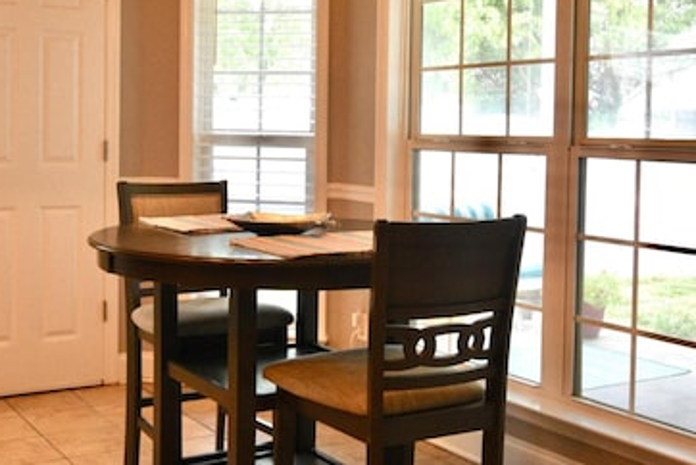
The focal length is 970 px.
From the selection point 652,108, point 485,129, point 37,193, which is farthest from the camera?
point 37,193

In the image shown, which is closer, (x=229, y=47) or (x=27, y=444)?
(x=27, y=444)

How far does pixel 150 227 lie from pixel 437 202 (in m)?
1.31

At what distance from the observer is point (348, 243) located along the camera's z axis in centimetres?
259

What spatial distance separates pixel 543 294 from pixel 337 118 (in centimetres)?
136

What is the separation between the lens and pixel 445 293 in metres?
2.21

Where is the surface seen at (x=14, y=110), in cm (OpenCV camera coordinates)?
(-145, -53, 411)

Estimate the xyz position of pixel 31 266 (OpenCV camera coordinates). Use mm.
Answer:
(-1399, 150, 4227)

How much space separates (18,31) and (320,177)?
1.46 meters

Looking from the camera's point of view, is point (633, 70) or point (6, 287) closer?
point (633, 70)

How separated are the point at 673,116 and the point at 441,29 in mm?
1154

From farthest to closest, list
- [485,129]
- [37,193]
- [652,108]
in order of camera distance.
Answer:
1. [37,193]
2. [485,129]
3. [652,108]

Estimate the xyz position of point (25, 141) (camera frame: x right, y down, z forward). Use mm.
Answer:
(-1412, -399, 4155)

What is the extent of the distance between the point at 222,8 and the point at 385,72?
94cm

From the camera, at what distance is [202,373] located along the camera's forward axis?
269 cm

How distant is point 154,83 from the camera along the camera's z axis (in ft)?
14.5

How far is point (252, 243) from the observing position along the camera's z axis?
2546 millimetres

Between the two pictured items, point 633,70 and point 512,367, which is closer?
point 633,70

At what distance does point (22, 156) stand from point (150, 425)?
1627 mm

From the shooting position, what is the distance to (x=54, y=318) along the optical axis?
169 inches

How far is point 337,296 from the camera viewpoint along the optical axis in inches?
172

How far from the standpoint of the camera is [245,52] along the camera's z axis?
437 centimetres

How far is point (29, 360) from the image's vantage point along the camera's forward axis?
168 inches
